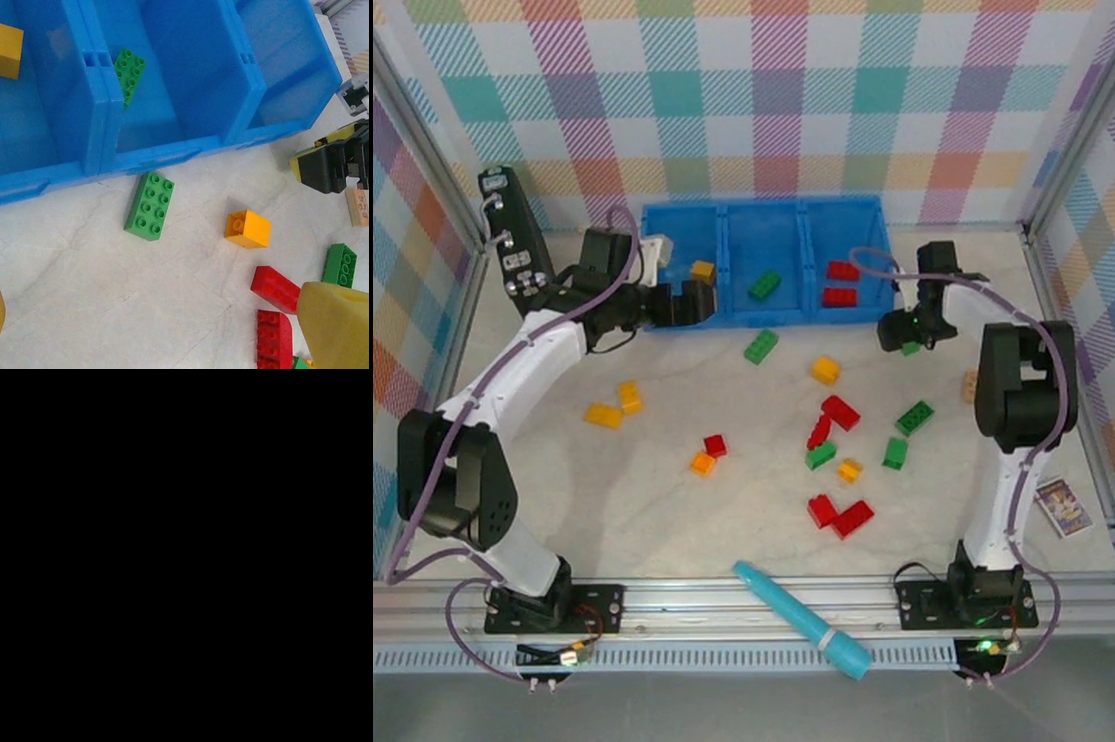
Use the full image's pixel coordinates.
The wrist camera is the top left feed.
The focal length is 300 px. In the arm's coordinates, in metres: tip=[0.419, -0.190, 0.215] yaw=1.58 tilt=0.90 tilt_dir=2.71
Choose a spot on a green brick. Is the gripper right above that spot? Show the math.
Green brick: at (149, 204)
Going straight down, the gripper lands at: (42, 294)
Offset right in the image ≈ 0.089 m
Offset up in the image ≈ 0.082 m
Image right, in the arm's axes = (cos(yaw), sin(yaw)) = (cos(1.58), sin(1.58)) = (-0.009, 1.000)
Image up, in the arm's axes = (-sin(yaw), cos(yaw)) = (-1.000, -0.009)
Move = offset right * image right + offset up * image up = 0.089 * (-0.009, 1.000) + 0.082 * (-1.000, -0.009) = (-0.083, 0.088) m
Target = tip + move = (0.419, -0.190) + (-0.083, 0.088) = (0.336, -0.102) m
Distance to move = sqrt((-0.083)^2 + 0.088^2) = 0.121 m
Lined up (within 0.02 m)? 0.121 >= 0.02, so no
